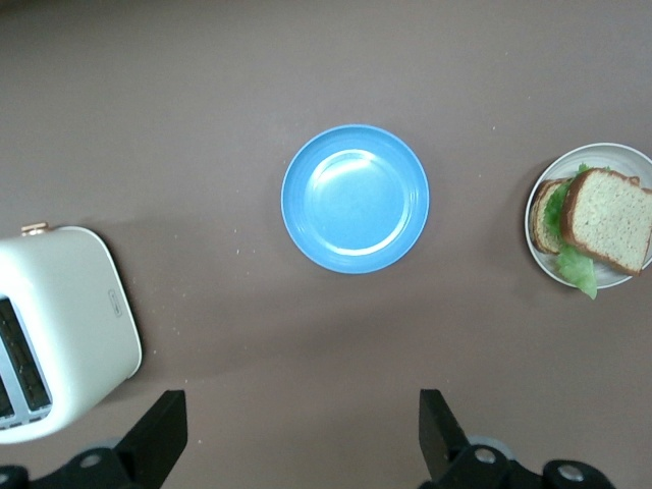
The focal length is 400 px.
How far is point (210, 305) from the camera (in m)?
0.573
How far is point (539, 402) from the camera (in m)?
0.589
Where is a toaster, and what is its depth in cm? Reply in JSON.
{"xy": [71, 348], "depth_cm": 43.4}
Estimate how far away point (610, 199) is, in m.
0.490
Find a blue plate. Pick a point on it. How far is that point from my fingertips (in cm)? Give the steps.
Where the fingertips would meet: pixel (304, 398), depth ≈ 16.4 cm
Blue plate: pixel (354, 194), depth ≈ 54.1 cm
Ahead = object depth - fingertip depth = 54.1 - 16.4 = 37.7 cm
Right of the fingertips ≈ 4.4 cm
Down from the fingertips ≈ -13.7 cm
Distance = √(ahead² + right² + down²) = √(37.7² + 4.4² + (-13.7)²) = 40.4 cm
